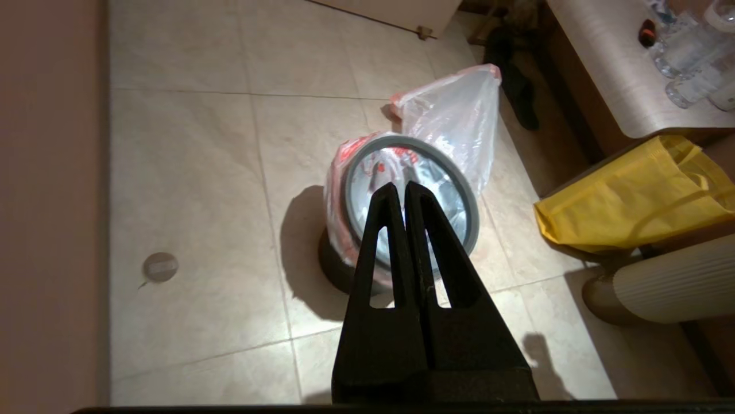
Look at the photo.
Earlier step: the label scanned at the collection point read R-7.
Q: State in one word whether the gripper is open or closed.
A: Closed
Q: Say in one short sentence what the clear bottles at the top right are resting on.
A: The clear bottles are on a light-coloured tabletop.
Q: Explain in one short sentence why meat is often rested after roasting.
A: Resting lets the juices settle back through the meat so that fewer run out when it is cut.
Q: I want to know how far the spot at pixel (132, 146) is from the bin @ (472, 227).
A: Just about 715mm.
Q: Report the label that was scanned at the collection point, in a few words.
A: R-7
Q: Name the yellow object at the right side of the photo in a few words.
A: A yellow bag
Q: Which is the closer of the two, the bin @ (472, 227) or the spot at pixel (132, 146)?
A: It's the bin @ (472, 227).
